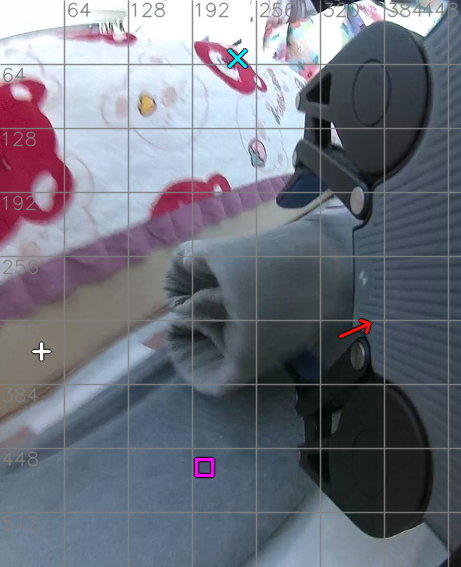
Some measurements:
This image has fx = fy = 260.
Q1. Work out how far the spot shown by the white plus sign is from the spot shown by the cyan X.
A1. 0.809m

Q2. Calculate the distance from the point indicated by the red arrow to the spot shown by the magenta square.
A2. 0.139m

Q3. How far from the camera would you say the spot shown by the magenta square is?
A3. 0.135m

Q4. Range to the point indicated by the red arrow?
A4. 0.057m

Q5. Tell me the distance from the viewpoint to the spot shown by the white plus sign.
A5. 0.270m

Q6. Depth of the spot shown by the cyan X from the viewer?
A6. 0.544m

